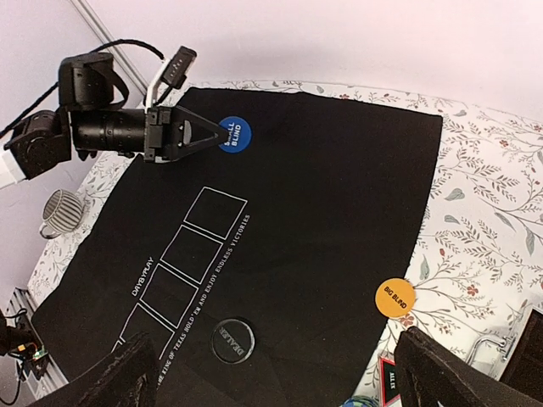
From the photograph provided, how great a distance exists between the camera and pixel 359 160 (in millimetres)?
423

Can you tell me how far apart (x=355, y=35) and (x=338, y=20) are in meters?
0.037

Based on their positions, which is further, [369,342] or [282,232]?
[282,232]

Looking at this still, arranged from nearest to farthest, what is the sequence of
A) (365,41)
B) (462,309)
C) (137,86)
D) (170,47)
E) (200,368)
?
(462,309), (200,368), (365,41), (170,47), (137,86)

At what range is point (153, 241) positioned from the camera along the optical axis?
1.560ft

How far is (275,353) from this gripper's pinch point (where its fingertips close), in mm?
265

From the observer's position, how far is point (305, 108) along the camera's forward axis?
20.36 inches

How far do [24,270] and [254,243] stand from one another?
67.8 centimetres

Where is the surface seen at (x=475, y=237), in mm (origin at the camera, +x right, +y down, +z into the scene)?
(261, 46, 308)

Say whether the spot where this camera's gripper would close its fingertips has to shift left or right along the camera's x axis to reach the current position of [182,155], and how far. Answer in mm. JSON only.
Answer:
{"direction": "left", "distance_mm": 113}

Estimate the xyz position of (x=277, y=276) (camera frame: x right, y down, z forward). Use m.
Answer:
(0.006, 0.099, 0.375)

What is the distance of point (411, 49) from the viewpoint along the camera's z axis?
38.7cm

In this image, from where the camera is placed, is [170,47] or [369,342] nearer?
[369,342]

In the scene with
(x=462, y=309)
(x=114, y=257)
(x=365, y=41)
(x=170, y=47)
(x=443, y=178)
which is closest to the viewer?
(x=462, y=309)

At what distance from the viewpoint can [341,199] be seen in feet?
1.318

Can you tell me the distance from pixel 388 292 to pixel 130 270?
16.32 inches

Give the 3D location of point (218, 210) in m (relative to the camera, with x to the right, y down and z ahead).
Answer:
(-0.088, 0.014, 0.461)

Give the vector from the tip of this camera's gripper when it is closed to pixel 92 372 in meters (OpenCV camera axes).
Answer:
(-0.053, -0.003, -0.031)

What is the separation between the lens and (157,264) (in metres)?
0.447

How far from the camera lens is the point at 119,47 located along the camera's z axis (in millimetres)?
679

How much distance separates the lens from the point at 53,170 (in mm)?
620

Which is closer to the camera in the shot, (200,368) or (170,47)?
(200,368)

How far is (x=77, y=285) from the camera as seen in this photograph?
0.484 m

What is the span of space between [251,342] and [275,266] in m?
0.106

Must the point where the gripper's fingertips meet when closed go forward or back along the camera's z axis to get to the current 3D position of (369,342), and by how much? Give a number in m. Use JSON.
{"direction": "forward", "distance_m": 0.201}

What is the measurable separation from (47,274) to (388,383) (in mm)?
734

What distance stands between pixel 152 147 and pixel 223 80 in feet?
1.398
